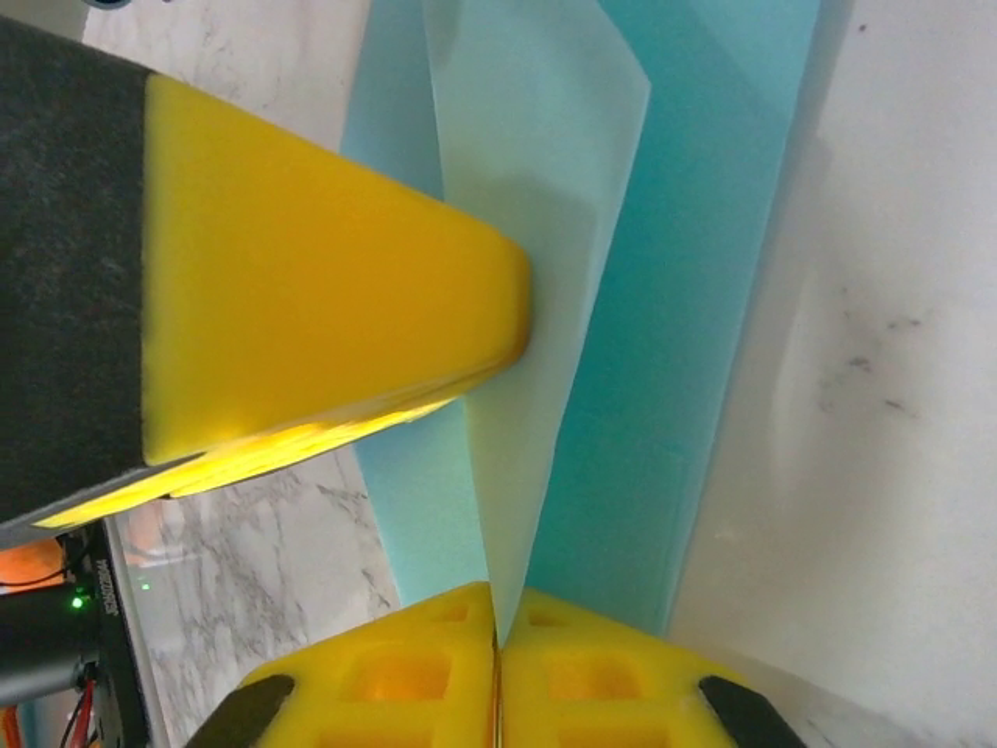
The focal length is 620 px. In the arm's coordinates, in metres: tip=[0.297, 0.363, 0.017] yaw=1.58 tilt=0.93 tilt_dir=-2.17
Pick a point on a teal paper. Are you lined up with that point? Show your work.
Teal paper: pixel (725, 63)
Spot straight below the gripper: (536, 605)
Gap right in the image ≈ 0.035 m
Gap up in the image ≈ 0.073 m
Image right, in the arm's axes = (cos(yaw), sin(yaw)) = (cos(1.58), sin(1.58)) = (-0.009, 1.000)
Image up, in the arm's axes = (-sin(yaw), cos(yaw)) = (-1.000, -0.009)
Move = gap right · image right + gap up · image up = 0.035 · (-0.009, 1.000) + 0.073 · (-1.000, -0.009) = (-0.073, 0.034) m
Goal = tip + move = (0.297, 0.363) + (-0.073, 0.034) = (0.224, 0.397) m
Distance to move = √((-0.073)² + 0.034²) = 0.081 m
Lined up (within 0.02 m)? 0.081 ≥ 0.02, so no
